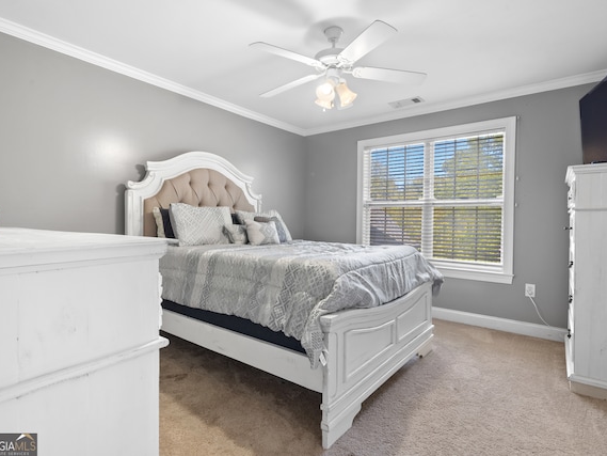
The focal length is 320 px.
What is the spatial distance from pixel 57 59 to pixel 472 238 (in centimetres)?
387

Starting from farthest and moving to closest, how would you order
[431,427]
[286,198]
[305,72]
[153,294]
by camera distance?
[286,198], [305,72], [431,427], [153,294]

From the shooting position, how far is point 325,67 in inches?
84.2

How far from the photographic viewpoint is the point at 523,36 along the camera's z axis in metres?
2.15

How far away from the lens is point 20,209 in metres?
2.22

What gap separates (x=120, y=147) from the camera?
2.70 metres

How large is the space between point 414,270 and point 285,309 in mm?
1148

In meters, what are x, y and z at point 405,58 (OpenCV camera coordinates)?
(0.78, -1.29, 2.44)

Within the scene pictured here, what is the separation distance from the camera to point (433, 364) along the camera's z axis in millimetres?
2343

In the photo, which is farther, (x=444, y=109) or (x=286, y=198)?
(x=286, y=198)

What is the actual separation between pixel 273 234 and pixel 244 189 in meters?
1.00

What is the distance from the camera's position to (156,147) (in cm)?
294

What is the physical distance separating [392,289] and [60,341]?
5.57 feet

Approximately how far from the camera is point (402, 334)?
7.05ft

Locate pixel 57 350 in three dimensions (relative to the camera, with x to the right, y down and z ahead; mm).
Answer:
(-457, 228, 611)

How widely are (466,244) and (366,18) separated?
7.84ft

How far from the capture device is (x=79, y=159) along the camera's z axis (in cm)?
247

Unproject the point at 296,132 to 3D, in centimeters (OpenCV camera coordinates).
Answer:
(-10, -130, 442)

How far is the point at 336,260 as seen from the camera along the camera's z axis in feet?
5.56

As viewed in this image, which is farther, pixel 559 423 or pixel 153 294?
pixel 559 423

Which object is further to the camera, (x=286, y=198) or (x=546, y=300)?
(x=286, y=198)

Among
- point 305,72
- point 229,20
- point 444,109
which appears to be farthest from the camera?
point 444,109

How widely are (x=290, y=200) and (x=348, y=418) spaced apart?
309 cm
